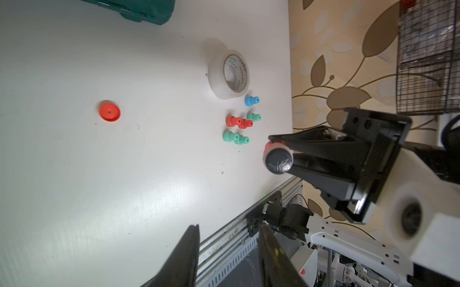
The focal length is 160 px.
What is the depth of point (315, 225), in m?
0.443
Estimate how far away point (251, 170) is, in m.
0.500
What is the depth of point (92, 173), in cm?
23.8
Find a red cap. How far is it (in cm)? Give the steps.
Location: (109, 111)
Endpoints: (109, 103), (109, 121)
Size in the image = 121 - 103 = 18 px
Real size ≈ 2.6 cm
Distance = focal length × real size / size in the image = 160 × 2.6 / 18 = 23.1 cm
